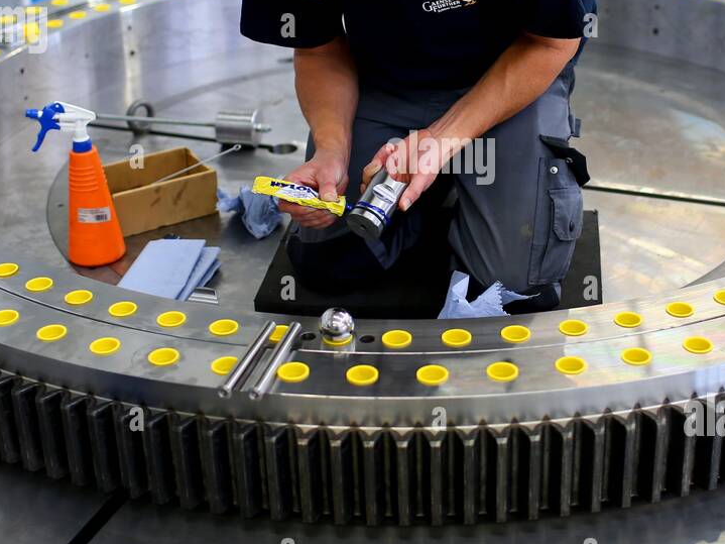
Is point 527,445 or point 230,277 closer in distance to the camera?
point 527,445

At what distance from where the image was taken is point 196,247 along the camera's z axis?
6.69 feet

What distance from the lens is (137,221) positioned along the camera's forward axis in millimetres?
2176

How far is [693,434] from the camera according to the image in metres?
1.32

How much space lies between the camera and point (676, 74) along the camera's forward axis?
2.73 metres

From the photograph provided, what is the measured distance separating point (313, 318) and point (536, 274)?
48cm

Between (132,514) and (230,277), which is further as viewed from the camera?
(230,277)

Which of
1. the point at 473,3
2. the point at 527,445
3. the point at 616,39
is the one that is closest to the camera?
the point at 527,445

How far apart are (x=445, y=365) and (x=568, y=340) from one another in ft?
0.53

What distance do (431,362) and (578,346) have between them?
7.1 inches

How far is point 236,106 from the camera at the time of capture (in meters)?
2.74

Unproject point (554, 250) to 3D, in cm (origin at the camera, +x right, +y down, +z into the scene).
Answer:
(31, -3, 181)

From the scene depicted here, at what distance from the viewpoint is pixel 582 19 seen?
1.67m

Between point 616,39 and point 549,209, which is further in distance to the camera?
point 616,39

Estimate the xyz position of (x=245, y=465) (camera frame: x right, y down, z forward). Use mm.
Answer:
(-132, 220, 1333)

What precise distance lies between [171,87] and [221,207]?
705 millimetres

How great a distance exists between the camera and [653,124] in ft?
8.33

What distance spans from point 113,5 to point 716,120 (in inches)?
56.1

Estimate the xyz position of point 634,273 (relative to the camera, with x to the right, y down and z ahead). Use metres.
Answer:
(0.48, 0.00, 1.99)

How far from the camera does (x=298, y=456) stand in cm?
131

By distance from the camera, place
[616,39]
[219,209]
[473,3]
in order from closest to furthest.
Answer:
[473,3] < [219,209] < [616,39]

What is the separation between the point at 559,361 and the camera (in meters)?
1.34

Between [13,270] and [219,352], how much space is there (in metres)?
0.38
